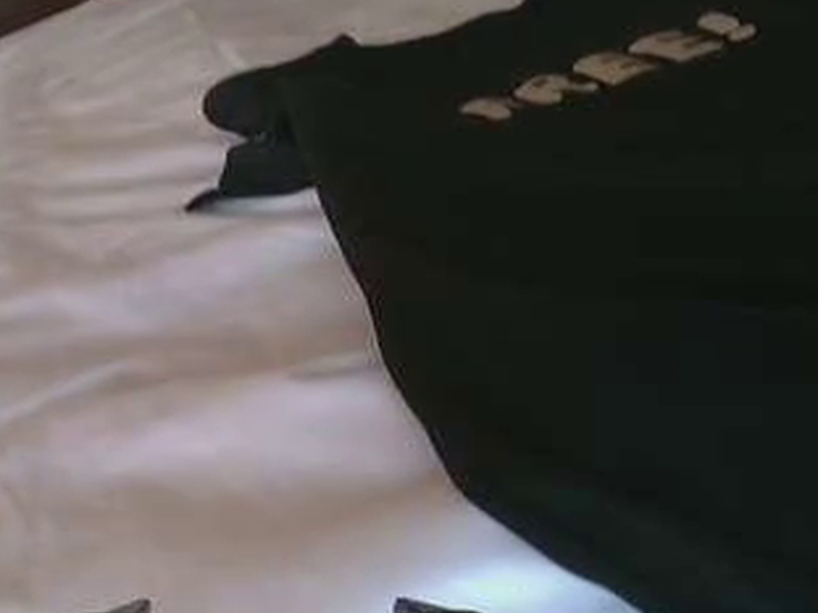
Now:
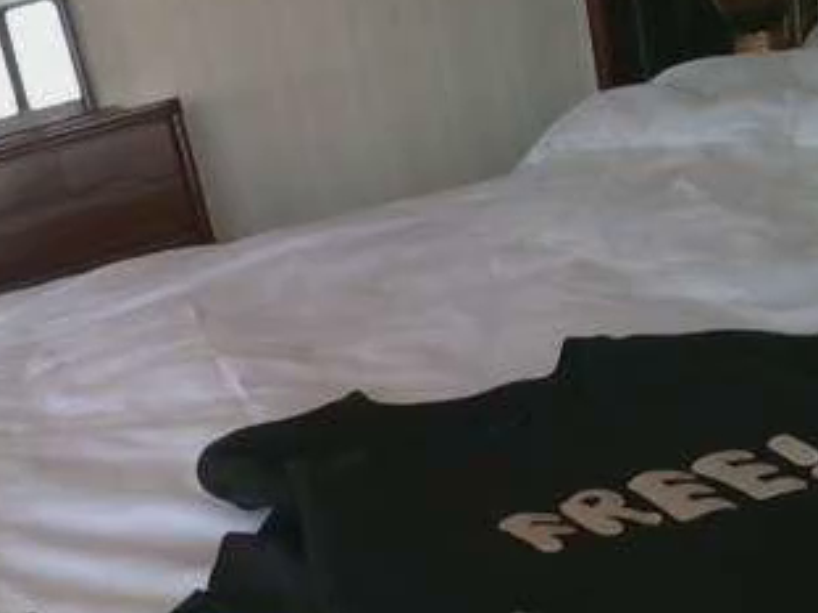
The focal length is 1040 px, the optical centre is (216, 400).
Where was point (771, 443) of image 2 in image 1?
[701, 21]
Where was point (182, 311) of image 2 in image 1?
[183, 16]
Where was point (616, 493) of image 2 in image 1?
[562, 75]
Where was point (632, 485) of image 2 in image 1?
[576, 67]
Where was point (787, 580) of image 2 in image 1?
[684, 99]
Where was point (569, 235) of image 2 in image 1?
out of view
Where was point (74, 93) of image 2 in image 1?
out of view
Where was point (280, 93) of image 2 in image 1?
out of view
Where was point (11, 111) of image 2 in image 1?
out of view
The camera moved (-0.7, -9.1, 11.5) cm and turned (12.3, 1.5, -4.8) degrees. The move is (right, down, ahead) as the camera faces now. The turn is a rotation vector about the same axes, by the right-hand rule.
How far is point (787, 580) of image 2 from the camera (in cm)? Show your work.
Same point in image 1: (684, 99)
Lens distortion: small
Without the rotation = (684, 99) rotated by (-12.3, -1.5, 4.8) degrees = (650, 369)
Shift in y = 369 - 580 = -211 px
Pixels from centre = 369 - 400 = -31 px
Depth = (focal length * move down - pixels from centre * move ahead) / shift = (1040 * (-9.1) - (-31) * 11.5) / (-211) = (-9464 - (-356.5)) / (-211) = -9107.5 / (-211) = 43.2 cm
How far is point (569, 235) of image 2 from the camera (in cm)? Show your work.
Same point in image 1: out of view, so can't triangulate
Depth ~ 111.2 cm
